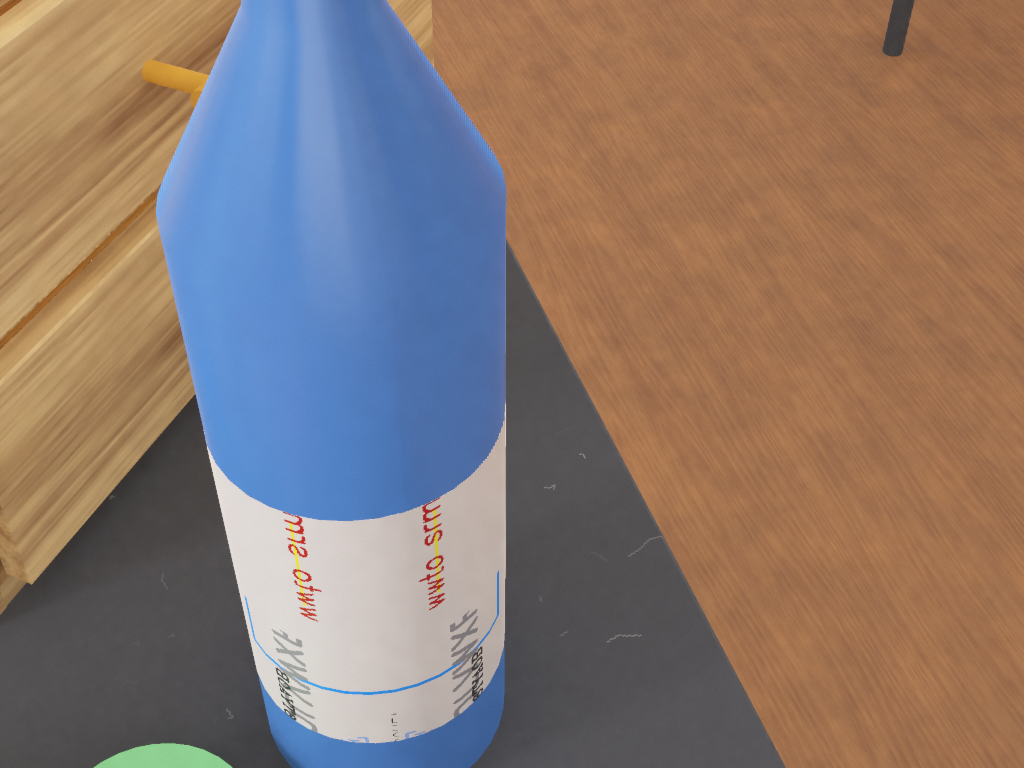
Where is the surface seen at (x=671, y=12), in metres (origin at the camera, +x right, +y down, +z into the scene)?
(0.234, -0.544, 2.031)

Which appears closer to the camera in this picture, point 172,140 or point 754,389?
point 172,140

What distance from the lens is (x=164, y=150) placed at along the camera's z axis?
1.733 ft

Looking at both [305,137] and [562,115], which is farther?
[562,115]

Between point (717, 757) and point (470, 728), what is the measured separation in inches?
3.62

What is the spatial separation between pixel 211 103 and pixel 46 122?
166 mm

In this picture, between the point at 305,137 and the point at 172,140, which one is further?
the point at 172,140

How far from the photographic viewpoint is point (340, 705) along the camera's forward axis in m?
0.442

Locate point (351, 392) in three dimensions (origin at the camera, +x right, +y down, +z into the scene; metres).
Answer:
(-0.039, 0.002, 0.340)

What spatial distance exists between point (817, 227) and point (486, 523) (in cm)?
134.3

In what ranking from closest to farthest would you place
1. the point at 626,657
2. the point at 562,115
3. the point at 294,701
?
the point at 294,701 < the point at 626,657 < the point at 562,115

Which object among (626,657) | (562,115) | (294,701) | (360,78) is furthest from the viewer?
(562,115)

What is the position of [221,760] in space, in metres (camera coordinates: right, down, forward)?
(-0.099, 0.129, 0.475)

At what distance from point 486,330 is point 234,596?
0.776 feet

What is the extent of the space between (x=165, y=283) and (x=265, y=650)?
180 mm

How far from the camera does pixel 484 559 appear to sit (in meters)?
0.422

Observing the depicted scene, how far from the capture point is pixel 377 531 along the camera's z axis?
0.379 metres

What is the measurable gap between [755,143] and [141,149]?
138.3 cm

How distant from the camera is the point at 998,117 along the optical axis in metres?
1.846

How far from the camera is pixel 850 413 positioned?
1.460 m

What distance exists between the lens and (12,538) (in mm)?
513

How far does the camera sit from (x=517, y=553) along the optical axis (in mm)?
562

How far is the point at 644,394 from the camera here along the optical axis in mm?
1478
